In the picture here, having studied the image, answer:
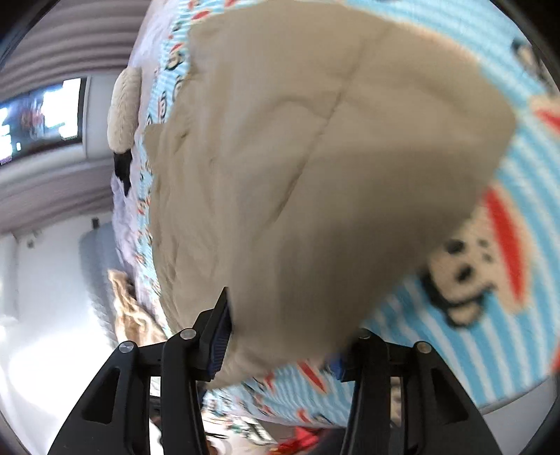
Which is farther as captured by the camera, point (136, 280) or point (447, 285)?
point (136, 280)

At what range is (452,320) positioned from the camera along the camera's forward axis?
0.07 meters

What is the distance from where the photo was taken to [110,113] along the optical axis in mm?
499

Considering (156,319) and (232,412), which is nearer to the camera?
(232,412)

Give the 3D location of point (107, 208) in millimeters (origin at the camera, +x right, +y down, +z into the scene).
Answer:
(-1886, -352, 1872)

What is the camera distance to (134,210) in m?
0.83

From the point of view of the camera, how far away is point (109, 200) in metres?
1.83

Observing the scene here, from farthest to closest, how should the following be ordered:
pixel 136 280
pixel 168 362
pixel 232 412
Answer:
1. pixel 136 280
2. pixel 232 412
3. pixel 168 362

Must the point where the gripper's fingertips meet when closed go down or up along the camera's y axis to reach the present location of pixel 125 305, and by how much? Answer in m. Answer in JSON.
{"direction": "down", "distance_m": 0.342}

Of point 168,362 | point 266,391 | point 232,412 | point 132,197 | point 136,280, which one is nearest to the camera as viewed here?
point 168,362

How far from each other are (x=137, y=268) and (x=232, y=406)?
969mm

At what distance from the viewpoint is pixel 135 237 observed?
1033 millimetres

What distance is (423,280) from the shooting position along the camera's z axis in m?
0.08

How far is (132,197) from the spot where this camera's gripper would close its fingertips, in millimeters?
996

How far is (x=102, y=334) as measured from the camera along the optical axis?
105.1 centimetres

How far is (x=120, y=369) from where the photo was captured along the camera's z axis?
0.171 feet

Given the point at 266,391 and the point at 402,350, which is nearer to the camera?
the point at 402,350

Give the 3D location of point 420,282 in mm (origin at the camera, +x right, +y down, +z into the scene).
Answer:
(65, 19, 79)

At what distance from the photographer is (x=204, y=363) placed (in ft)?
0.22

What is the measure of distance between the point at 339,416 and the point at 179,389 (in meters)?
0.18

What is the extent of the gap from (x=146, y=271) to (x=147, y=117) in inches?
23.08

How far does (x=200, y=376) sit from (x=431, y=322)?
0.344 feet

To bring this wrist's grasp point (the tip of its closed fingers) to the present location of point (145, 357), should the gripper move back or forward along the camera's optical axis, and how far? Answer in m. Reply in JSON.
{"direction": "back", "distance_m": 0.063}

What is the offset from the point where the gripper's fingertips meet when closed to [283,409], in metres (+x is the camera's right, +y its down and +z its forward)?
(0.011, 0.193, 0.095)

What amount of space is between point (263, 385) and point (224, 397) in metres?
0.35

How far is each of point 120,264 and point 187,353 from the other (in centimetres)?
164.2

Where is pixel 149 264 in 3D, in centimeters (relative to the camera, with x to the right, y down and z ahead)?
(-47.0, 9.4, 71.2)
